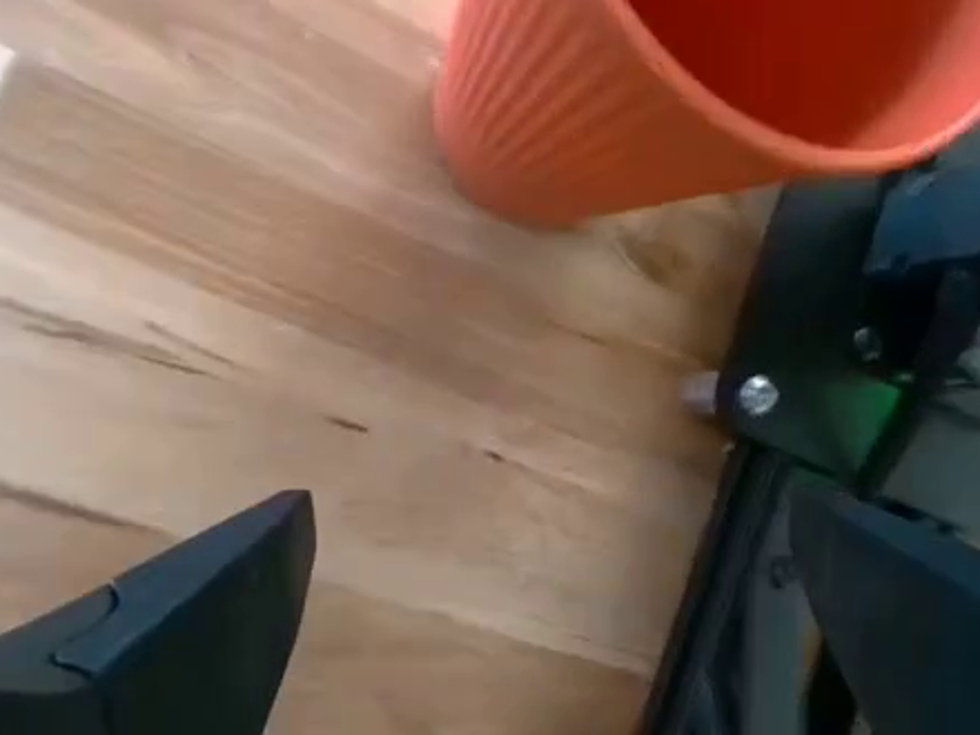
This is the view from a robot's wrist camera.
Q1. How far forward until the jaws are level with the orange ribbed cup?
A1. 0.8 in in the pointing direction.

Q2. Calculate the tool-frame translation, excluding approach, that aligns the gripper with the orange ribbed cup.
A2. Adjust 0.0 in right and 2.3 in up.

